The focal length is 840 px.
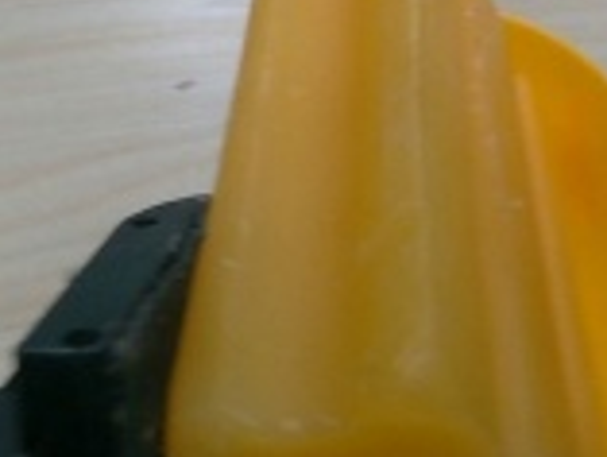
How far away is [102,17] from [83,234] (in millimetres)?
86

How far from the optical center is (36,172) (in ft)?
0.742

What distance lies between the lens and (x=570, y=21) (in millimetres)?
263

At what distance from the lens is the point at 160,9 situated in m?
0.267

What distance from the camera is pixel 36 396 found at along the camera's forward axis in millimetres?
70

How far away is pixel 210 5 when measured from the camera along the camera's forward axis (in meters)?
0.268

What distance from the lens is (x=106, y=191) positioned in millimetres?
221

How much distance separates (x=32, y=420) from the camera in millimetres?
71

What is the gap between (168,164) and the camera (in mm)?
227

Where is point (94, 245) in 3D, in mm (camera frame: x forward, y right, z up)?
(210, -50, -4)

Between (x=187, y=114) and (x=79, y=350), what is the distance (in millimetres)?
176

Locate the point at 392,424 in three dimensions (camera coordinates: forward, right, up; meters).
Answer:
(0.063, 0.007, -0.015)

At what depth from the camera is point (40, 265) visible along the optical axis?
8.17 inches

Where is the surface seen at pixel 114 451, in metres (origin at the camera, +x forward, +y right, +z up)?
(0.070, -0.015, -0.018)
